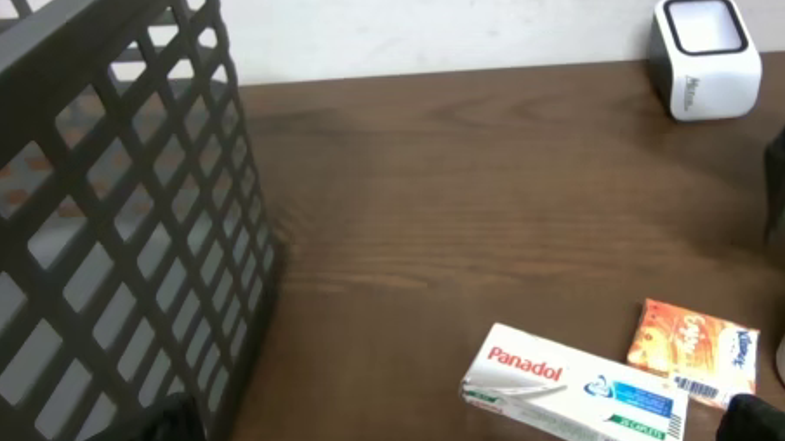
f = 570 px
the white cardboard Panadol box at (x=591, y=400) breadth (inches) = 2.0
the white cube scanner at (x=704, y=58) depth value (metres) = 0.536
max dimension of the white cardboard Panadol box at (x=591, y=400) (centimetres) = 12.5
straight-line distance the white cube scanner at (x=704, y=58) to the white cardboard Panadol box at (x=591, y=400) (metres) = 0.367
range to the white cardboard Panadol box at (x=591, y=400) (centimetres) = 33.1
